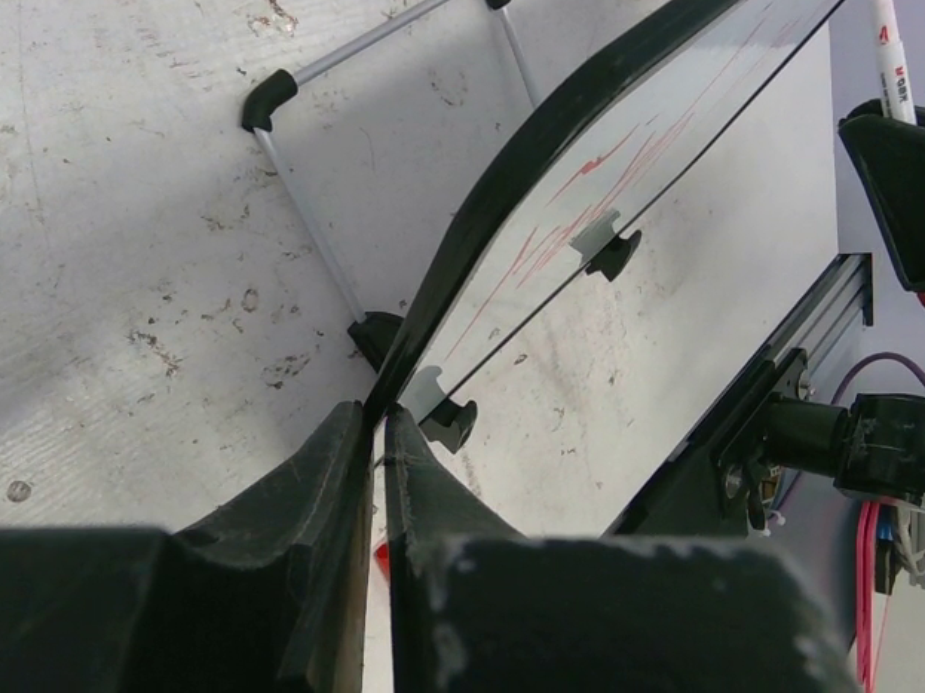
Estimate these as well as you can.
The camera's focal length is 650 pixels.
To be level with the white marker, the gripper must still advance 17.8 cm.
To line up with the white marker, the gripper must shift right.
